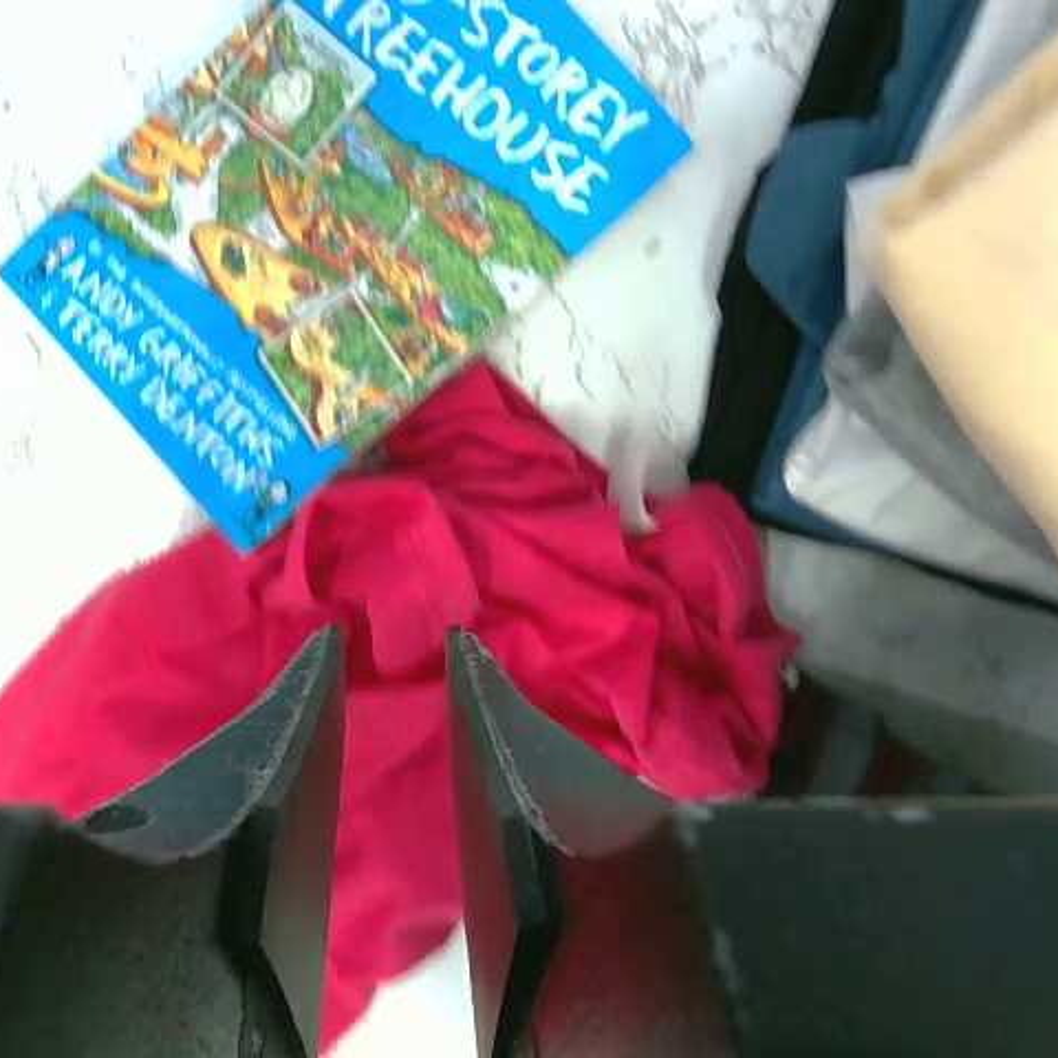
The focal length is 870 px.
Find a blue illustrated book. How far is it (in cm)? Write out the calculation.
Location: (371, 175)
Edges: (206, 63), (472, 350)
Size in pixels = sqrt((472 - 206)**2 + (350 - 63)**2) = 391 px
Physical size ~ 12.8 cm
Depth = focal length * physical size / size in pixels = 870 * 12.8 / 391 = 28.5 cm
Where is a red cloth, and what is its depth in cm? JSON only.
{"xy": [644, 640], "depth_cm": 28.3}
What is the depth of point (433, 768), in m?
0.310
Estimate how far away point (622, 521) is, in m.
0.286
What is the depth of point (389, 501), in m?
0.268
